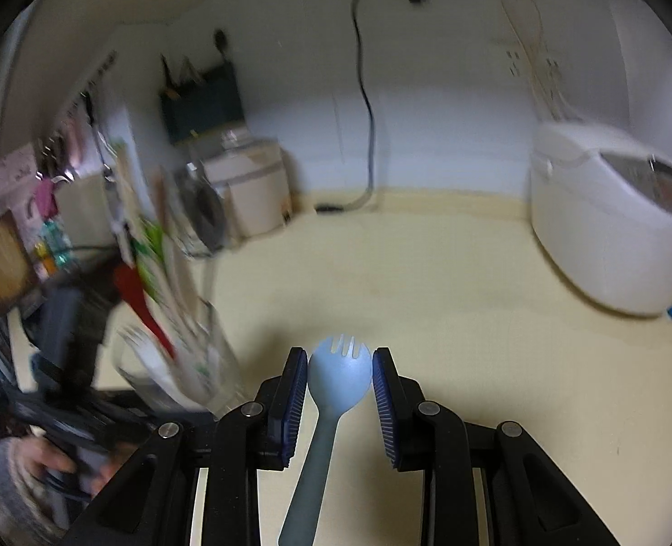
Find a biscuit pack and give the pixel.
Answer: I don't see the biscuit pack anywhere in the frame.
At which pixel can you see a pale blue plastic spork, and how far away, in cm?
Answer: (x=329, y=412), 11 cm
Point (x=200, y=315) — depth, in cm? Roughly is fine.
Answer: 17 cm
